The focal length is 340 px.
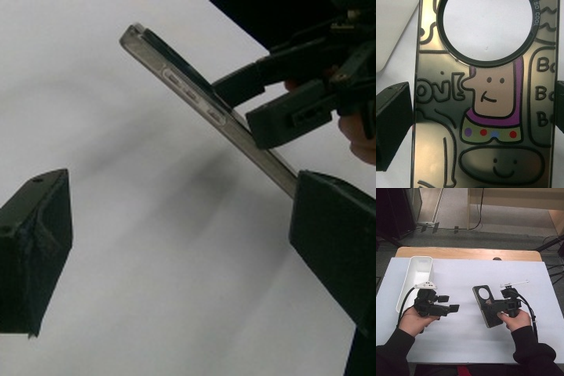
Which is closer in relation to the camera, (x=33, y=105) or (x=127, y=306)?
(x=127, y=306)

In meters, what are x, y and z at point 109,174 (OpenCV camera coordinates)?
(-0.062, -0.010, 0.259)

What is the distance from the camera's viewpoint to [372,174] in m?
0.448

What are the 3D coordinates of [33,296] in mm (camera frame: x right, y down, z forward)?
(-34, 24, 71)

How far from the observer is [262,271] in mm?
281

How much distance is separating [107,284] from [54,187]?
141 mm

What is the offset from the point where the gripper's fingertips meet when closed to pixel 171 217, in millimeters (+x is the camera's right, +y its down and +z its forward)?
(-10, 21, 154)

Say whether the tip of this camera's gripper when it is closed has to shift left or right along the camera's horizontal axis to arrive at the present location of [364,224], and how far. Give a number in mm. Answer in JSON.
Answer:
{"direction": "right", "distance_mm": 43}

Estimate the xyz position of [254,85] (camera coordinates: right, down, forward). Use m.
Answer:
(0.049, -0.077, 0.262)

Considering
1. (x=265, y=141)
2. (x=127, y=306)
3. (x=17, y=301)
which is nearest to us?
(x=17, y=301)

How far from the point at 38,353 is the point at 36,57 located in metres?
0.242

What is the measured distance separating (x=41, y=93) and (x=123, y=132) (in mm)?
74

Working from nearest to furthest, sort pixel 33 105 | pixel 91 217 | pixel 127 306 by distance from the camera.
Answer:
pixel 127 306 < pixel 91 217 < pixel 33 105

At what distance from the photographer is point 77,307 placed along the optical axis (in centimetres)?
19.5

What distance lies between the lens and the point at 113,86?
1.033 ft

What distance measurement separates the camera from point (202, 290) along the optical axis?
0.245 meters

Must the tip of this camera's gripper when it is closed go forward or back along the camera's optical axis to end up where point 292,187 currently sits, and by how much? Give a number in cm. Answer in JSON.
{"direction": "forward", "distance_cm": 9.7}

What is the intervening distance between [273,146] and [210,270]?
11.3 cm

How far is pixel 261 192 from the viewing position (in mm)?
333

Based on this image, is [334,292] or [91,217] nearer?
[334,292]

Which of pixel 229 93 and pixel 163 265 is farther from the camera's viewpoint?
pixel 229 93

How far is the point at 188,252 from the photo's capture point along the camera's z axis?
10.06 inches

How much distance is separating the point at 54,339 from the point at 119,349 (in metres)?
0.039

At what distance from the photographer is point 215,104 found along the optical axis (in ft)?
0.609

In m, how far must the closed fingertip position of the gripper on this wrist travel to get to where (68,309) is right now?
0.125

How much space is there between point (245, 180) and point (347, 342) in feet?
0.508

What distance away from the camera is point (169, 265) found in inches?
9.54
